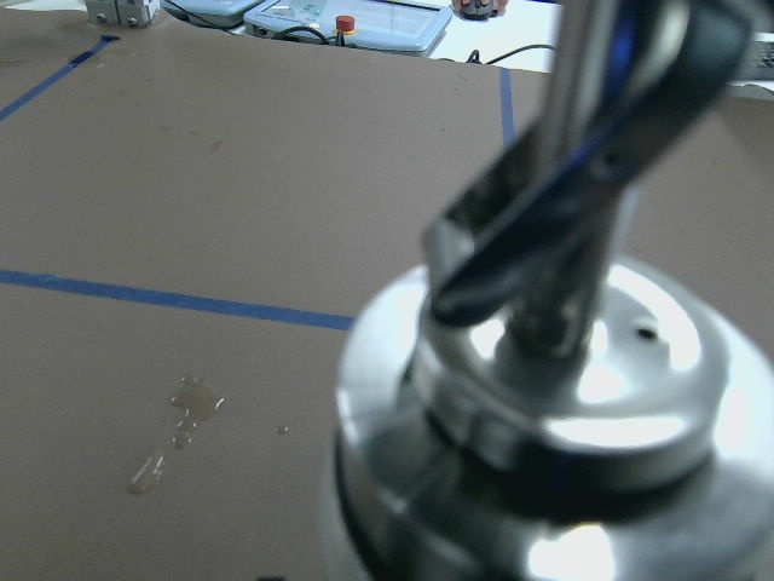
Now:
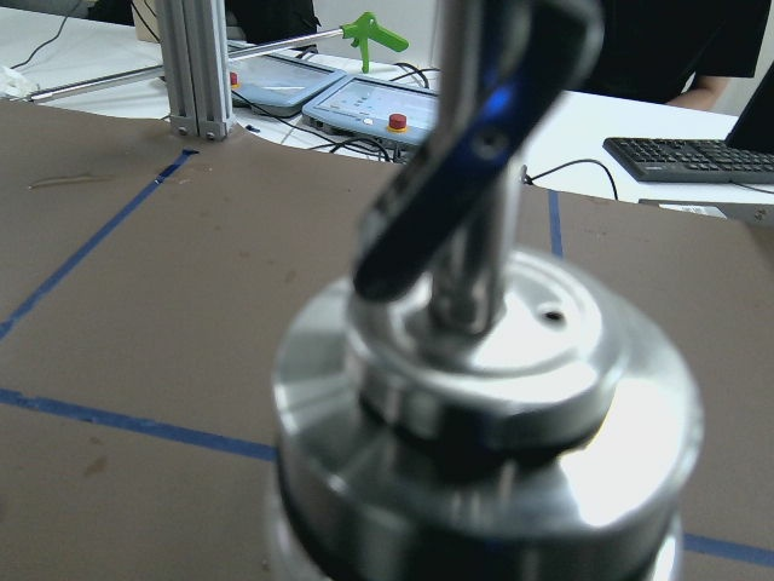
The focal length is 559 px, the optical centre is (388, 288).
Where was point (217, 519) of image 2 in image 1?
[122, 363]
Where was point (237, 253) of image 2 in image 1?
[158, 126]
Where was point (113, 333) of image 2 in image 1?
[13, 199]
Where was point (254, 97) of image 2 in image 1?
[192, 6]
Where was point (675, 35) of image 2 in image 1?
out of view
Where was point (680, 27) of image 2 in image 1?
out of view
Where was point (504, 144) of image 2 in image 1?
on the gripper
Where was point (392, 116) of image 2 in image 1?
[338, 18]
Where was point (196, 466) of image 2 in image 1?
[101, 316]
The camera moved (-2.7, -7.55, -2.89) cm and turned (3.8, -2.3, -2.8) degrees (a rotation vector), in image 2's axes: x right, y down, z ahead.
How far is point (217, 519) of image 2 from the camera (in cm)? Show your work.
Same point in image 1: (122, 363)
Lens distortion: small
With the camera's turn undone = (122, 363) rotated by (-3.8, 2.3, 2.8) degrees = (142, 387)
Disparity in y = 387 - 519 = -132 px
Pixels from centre = 387 - 288 = 99 px
Depth = (focal length * move down - pixels from centre * move ahead) / disparity = (559 * (-7.55) - 99 * (-2.89)) / (-132) = (-4220.45 - (-286.11)) / (-132) = -3934.34 / (-132) = 29.8 cm
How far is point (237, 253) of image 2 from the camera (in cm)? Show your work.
Same point in image 1: (158, 126)
Lens distortion: small
With the camera's turn undone = (158, 126) rotated by (-3.8, 2.3, 2.8) degrees = (194, 158)
Disparity in y = 158 - 253 = -95 px
Pixels from centre = 158 - 288 = -130 px
Depth = (focal length * move down - pixels from centre * move ahead) / disparity = (559 * (-7.55) - (-130) * (-2.89)) / (-95) = (-4220.45 - 375.7) / (-95) = -4596.15 / (-95) = 48.4 cm
